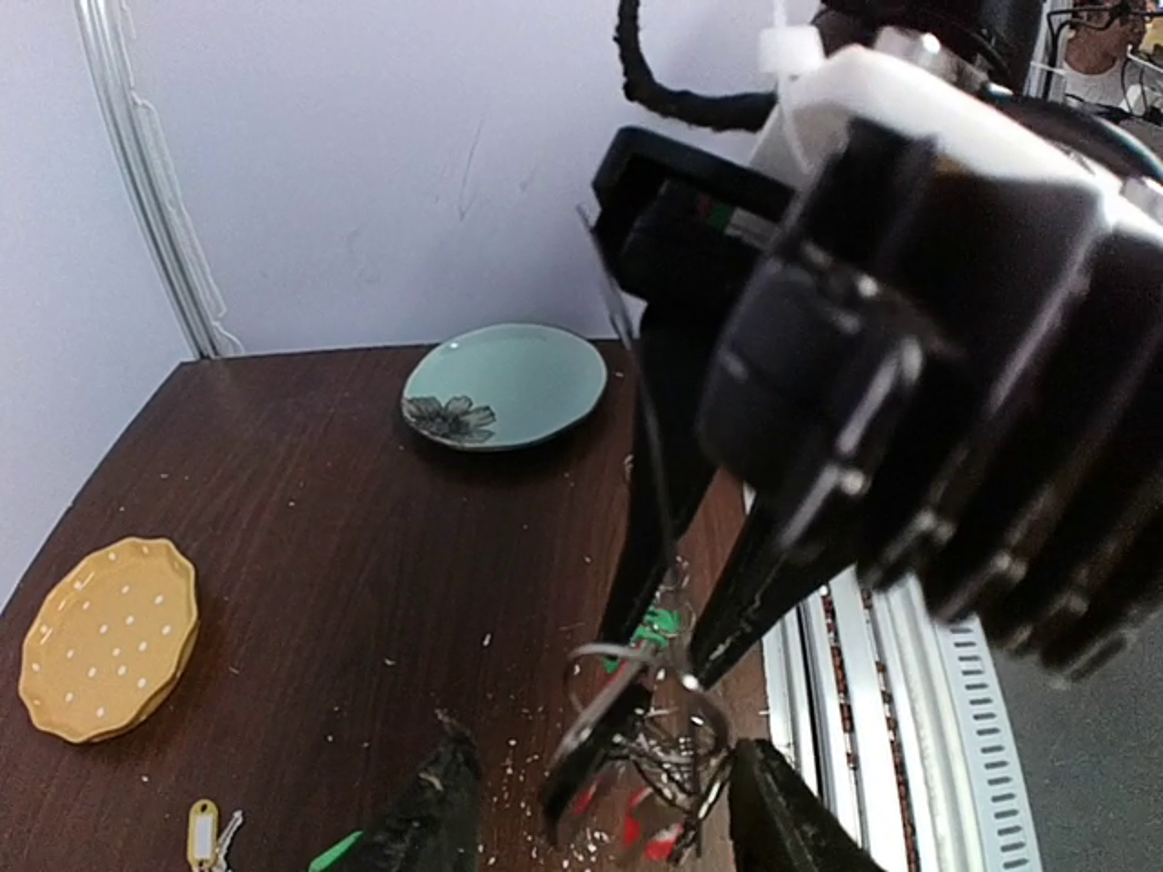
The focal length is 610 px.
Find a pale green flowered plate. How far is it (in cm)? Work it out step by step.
Location: (506, 386)
Edge pixels: (404, 387), (606, 387)
Apparent size = 606 - 404 = 202 px
Real size: about 19.5 cm
Distance from the camera = focal length * real size / apparent size = 610 * 19.5 / 202 = 58.9 cm
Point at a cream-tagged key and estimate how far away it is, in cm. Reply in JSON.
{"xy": [206, 834], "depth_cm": 27.5}
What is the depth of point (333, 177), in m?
0.592
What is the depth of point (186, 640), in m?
0.363
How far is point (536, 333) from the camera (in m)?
0.627
